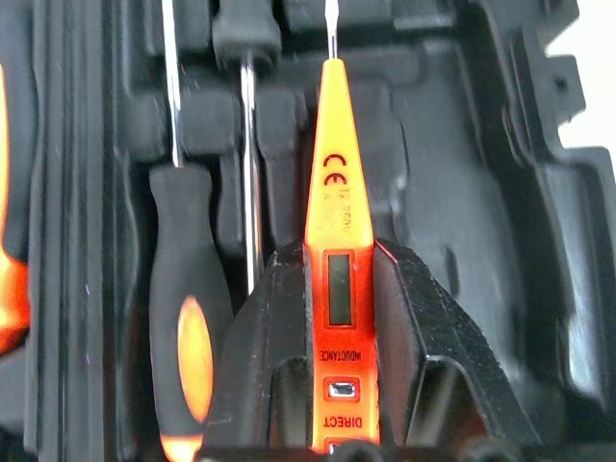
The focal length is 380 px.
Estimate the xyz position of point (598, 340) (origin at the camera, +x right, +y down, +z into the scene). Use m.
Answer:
(0.077, 0.028, 0.098)

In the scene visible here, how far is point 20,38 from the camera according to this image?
0.378ft

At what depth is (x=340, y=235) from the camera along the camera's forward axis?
9.1 centimetres

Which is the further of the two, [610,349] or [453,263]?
[453,263]

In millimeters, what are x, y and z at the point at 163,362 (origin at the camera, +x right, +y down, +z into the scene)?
(-38, 35, 100)

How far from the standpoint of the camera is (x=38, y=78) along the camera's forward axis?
11.0cm

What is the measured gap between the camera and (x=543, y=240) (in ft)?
0.357

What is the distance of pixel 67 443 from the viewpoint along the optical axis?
96mm

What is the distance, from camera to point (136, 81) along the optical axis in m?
0.116

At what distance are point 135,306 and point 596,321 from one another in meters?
0.124

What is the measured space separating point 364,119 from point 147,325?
0.280 feet

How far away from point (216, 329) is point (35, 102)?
0.086 metres

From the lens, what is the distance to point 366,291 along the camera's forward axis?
90 mm

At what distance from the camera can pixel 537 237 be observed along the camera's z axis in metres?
0.111

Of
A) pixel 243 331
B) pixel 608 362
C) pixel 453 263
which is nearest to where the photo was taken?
pixel 243 331

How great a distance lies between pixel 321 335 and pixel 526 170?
0.254ft

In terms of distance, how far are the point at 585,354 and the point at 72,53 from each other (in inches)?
6.61

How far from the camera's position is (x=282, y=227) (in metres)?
0.110

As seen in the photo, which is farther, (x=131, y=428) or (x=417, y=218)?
(x=417, y=218)

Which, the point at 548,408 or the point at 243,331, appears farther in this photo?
the point at 548,408

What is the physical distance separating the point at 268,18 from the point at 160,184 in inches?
2.37

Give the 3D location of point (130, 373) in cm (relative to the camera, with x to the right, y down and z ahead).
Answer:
(-4.8, 3.9, 10.2)

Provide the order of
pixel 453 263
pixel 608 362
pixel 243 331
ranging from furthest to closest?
pixel 453 263, pixel 608 362, pixel 243 331
